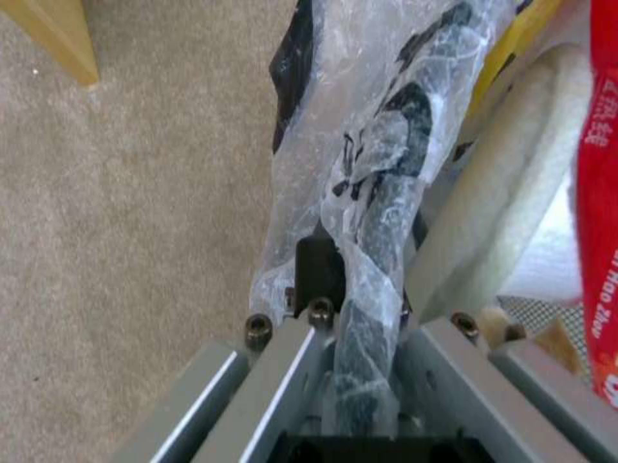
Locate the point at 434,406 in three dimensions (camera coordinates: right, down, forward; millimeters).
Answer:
(36, 37, 90)

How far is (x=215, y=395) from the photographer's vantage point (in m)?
0.08

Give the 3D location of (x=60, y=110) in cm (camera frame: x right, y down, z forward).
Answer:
(-36.1, -13.4, 45.0)

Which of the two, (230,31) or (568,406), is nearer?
(568,406)

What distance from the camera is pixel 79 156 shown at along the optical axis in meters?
0.45

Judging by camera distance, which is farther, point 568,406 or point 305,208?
point 305,208

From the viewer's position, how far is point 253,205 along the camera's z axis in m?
0.45

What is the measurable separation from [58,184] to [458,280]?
52.7 centimetres

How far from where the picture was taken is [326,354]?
3.97 inches

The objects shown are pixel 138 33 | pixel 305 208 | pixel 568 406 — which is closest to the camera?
pixel 568 406

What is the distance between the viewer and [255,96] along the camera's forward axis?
0.47 meters

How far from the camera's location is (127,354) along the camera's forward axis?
0.42 meters

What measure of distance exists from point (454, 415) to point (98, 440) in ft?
1.60

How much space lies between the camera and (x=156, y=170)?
17.74 inches

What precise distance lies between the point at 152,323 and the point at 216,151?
0.20 m

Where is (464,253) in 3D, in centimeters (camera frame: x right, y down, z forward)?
(6.1, 0.6, 12.3)

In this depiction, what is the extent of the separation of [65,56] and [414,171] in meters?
0.49

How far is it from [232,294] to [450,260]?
35.7cm

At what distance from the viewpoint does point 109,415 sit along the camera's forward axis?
1.360ft

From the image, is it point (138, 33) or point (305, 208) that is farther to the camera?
point (138, 33)

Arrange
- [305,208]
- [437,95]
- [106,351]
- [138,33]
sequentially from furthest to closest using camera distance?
[138,33]
[106,351]
[305,208]
[437,95]

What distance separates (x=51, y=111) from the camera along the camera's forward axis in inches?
17.70

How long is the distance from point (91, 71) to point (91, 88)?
22mm
